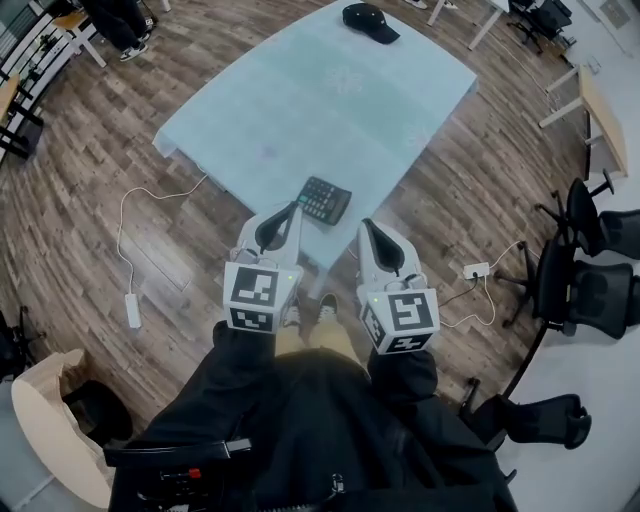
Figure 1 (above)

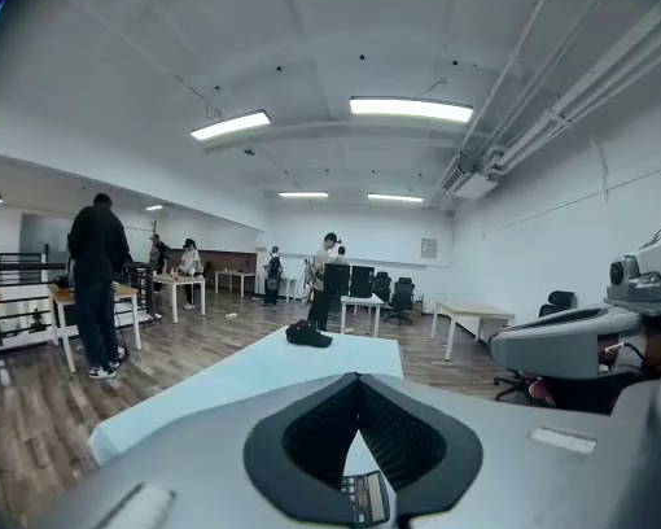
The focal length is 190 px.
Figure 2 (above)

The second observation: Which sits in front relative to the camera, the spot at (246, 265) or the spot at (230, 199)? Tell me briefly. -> The spot at (230, 199) is in front.
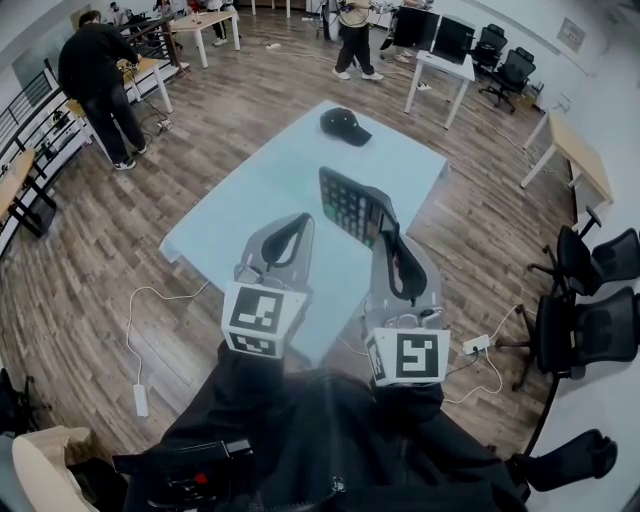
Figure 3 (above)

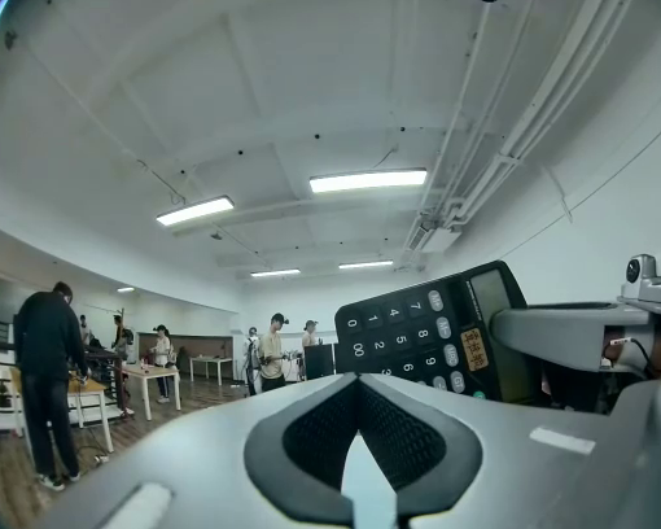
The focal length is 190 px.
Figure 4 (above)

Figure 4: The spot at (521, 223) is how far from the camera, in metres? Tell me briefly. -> About 1.67 m.
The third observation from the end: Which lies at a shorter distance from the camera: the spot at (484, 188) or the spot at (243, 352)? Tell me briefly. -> Looks like the spot at (243, 352).
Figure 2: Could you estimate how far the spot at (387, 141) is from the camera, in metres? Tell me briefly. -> Somewhere near 2.98 m.
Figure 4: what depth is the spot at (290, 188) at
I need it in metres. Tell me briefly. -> 2.96 m.
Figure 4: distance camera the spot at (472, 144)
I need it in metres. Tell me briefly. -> 1.71 m.
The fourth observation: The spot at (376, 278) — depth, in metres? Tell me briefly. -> It's 5.40 m away.
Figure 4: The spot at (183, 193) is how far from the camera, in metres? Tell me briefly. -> It's about 2.79 m away.
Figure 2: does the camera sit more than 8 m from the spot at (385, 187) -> no
